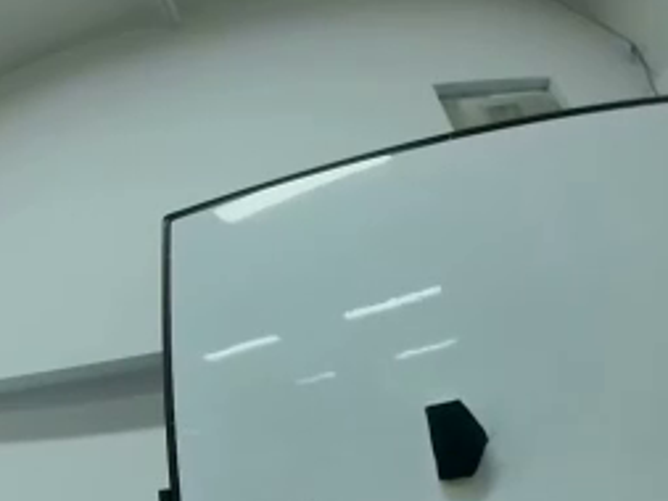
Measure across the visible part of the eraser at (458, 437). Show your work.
Physical size ≈ 10.9 cm
Endpoints: (452, 402), (465, 478)
Apparent size = sqrt((465 - 452)^2 + (478 - 402)^2) = 77 px
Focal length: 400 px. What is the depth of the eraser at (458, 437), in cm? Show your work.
Depth = focal length * physical size / apparent size = 400 * 10.9 / 77 = 56.6 cm
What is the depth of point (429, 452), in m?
0.56
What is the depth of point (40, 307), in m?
0.97
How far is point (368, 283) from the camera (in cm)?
67.2
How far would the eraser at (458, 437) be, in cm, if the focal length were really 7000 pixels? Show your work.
Depth = focal length * physical size / apparent size = 7000 * 10.9 / 77 = 990.9 cm
